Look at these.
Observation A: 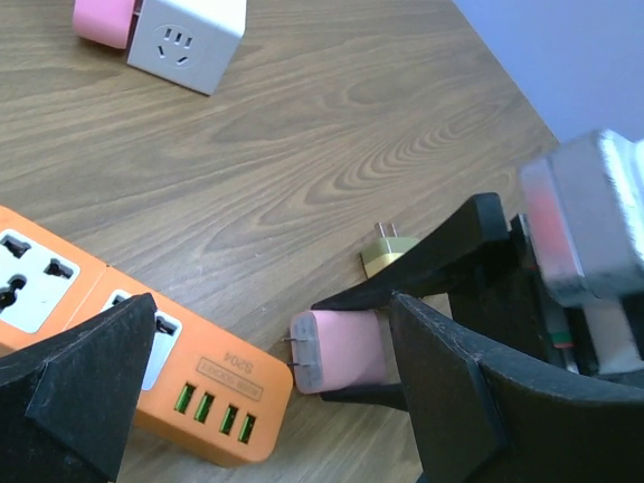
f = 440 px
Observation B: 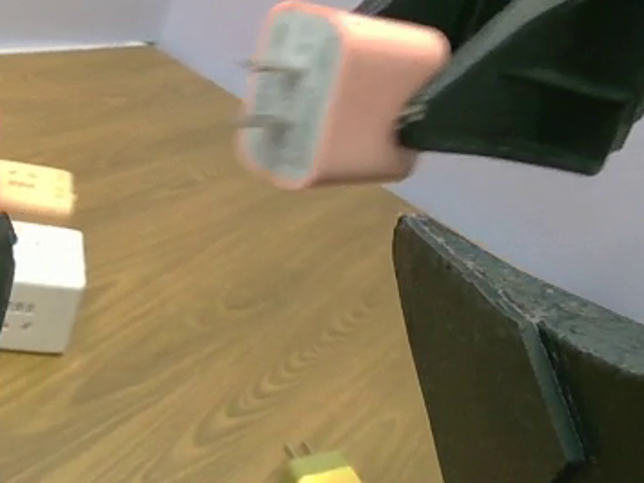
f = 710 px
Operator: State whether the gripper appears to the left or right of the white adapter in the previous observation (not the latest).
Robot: Right
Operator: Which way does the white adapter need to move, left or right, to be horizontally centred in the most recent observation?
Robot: Right
